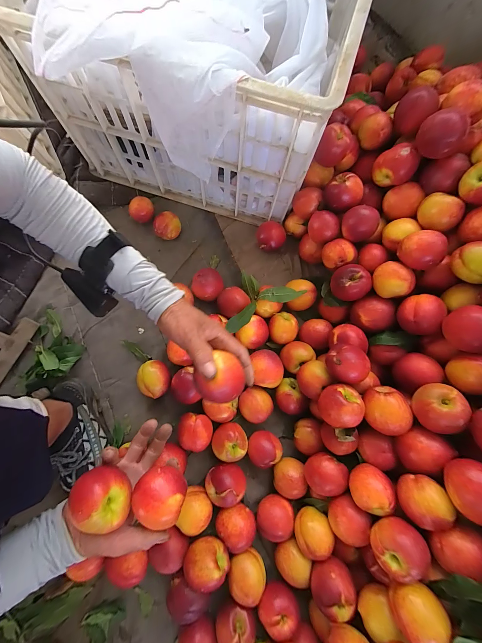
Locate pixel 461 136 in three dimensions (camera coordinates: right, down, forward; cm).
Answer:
(32.0, -27.3, 38.7)

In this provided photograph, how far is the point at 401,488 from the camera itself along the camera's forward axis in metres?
0.360

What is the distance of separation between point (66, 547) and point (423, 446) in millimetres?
454

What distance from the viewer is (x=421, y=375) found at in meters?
0.410

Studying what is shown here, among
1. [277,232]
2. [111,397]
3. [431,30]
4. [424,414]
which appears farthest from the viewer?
[431,30]

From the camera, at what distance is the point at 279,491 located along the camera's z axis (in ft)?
1.465

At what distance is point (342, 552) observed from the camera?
0.422m

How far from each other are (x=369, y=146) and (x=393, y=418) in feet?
1.560

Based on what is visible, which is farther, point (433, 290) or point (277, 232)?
point (277, 232)

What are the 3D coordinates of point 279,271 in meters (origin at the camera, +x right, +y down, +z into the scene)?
(0.084, -0.117, 0.587)

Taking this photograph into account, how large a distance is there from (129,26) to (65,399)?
0.532 meters

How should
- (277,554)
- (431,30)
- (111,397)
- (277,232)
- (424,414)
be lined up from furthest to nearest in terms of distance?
(431,30), (277,232), (111,397), (277,554), (424,414)

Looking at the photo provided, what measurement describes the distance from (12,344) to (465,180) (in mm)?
832

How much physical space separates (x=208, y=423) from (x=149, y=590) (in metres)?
0.288

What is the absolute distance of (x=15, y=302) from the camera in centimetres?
51.0

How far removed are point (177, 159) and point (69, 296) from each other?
360 mm

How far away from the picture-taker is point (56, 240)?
0.905ft

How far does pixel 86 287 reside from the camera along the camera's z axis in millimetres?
313

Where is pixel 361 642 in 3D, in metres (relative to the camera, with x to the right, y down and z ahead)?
(0.148, 0.401, 0.344)

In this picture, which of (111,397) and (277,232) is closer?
(111,397)

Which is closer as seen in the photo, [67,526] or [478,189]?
[67,526]

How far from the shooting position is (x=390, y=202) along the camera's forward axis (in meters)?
0.475

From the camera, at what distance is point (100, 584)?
0.434 metres
